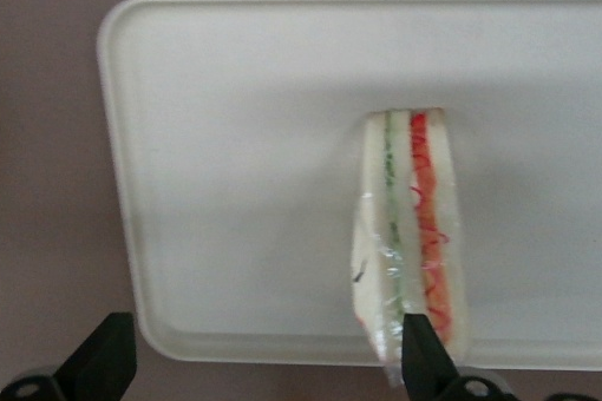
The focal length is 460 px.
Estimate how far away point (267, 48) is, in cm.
28.7
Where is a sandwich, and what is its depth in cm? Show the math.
Position in the image: (410, 238)
Edge pixels: (351, 251), (462, 244)
Apparent span = sqrt((462 - 351)^2 + (251 - 244)^2) = 111 px
Actual span ≈ 6.5 cm
Depth = focal length * actual span / apparent span = 460 * 6.5 / 111 = 26.9 cm
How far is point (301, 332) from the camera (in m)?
0.355
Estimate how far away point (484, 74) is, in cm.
28.6
